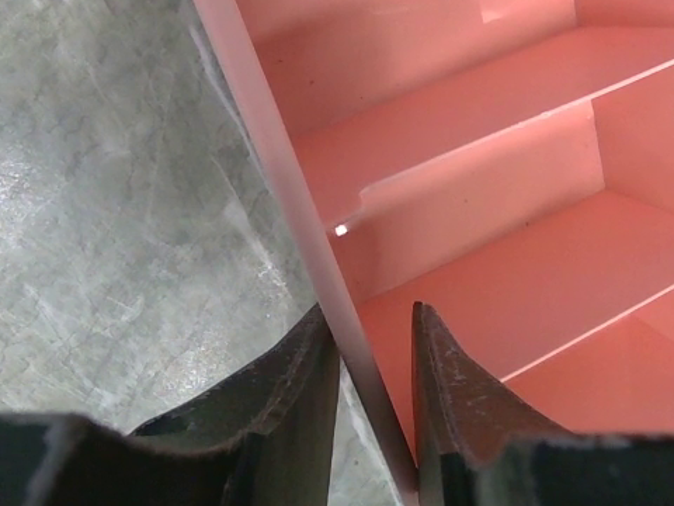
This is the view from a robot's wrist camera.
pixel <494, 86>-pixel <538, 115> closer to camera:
pixel <538, 115>
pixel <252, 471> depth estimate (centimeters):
6.0
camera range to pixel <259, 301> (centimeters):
19.6
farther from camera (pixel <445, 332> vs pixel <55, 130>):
pixel <55, 130>
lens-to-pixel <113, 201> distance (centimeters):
17.5
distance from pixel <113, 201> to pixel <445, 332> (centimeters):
10.6
